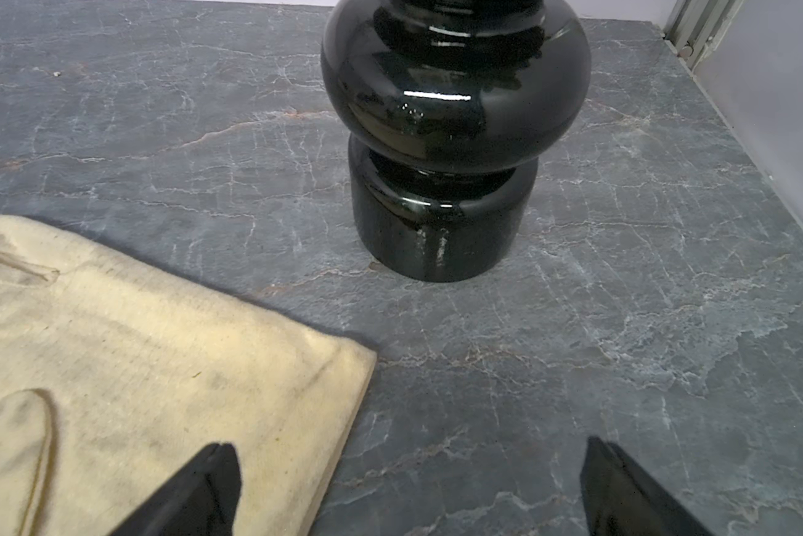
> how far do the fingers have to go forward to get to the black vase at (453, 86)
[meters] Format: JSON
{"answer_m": 0.078}
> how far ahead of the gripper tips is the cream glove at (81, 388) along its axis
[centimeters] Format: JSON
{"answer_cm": 5.7}
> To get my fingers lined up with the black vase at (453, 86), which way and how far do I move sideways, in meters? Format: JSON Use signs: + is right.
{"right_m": 0.015}
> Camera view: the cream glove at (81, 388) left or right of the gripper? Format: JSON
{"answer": "left"}
